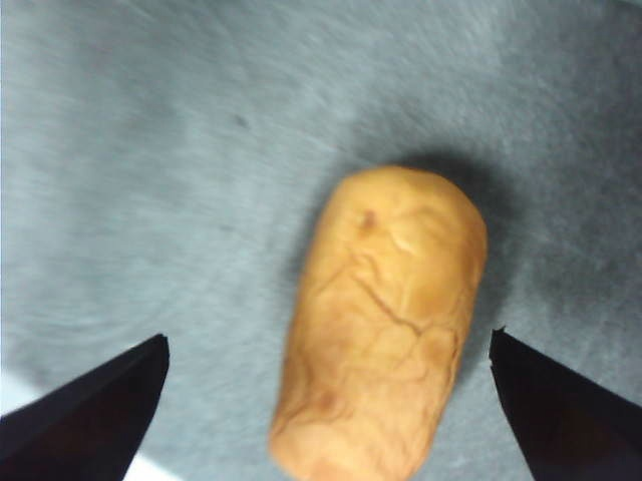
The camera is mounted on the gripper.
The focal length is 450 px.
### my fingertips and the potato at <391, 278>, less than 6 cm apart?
yes

